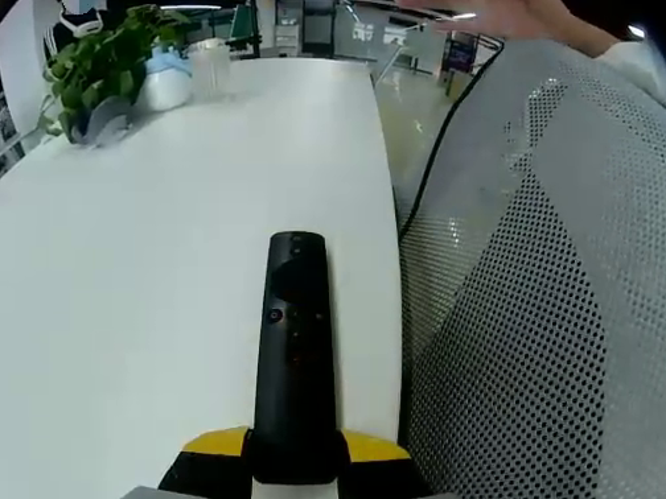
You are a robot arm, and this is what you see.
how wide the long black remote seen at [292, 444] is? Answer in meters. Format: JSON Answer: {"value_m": 0.034}
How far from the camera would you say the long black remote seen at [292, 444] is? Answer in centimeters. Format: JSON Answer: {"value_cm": 10.3}
